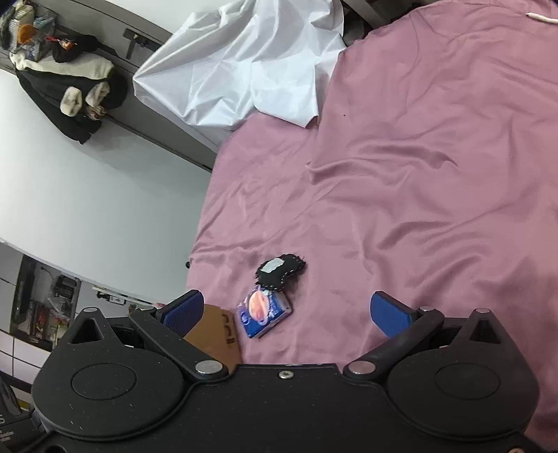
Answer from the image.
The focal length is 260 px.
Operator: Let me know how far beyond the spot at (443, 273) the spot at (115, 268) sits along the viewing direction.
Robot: 100.0 cm
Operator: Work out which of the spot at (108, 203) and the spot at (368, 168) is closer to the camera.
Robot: the spot at (368, 168)
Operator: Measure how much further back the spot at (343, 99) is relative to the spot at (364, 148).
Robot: 6.1 cm
